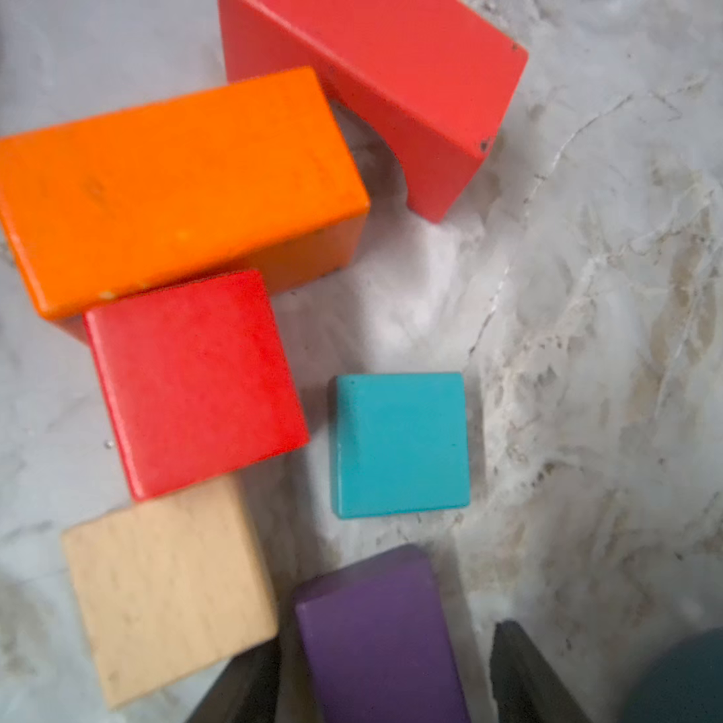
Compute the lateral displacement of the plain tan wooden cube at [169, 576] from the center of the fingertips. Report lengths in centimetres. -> left: 3.9 centimetres
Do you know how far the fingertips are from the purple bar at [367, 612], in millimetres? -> about 10 millimetres
